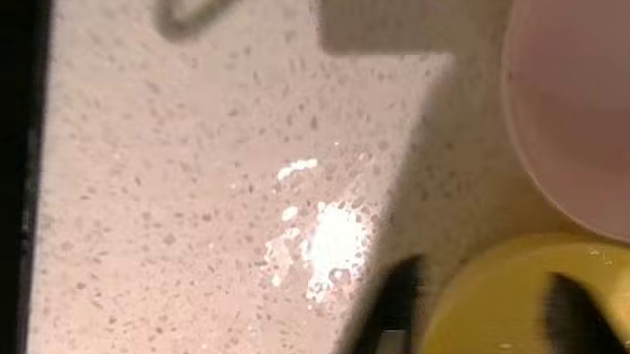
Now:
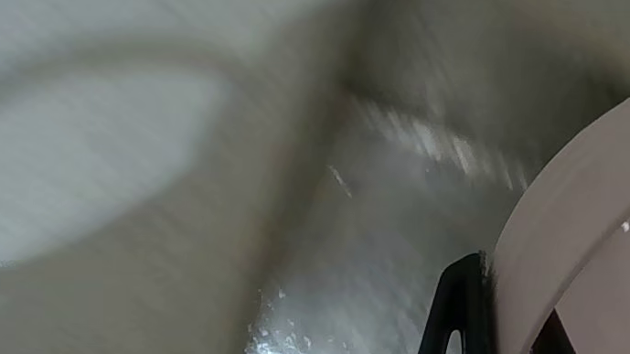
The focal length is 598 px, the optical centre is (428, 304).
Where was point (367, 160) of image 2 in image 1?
out of view
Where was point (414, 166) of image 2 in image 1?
out of view
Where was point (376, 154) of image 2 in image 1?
out of view
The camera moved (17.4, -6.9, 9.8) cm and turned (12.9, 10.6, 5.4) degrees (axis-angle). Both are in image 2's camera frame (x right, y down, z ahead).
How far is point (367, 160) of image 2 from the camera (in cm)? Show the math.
Match in image 1: out of view, so can't triangulate
Depth ≈ 40.5 cm
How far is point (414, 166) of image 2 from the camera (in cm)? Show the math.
Match in image 1: out of view, so can't triangulate
Depth ≈ 41.4 cm
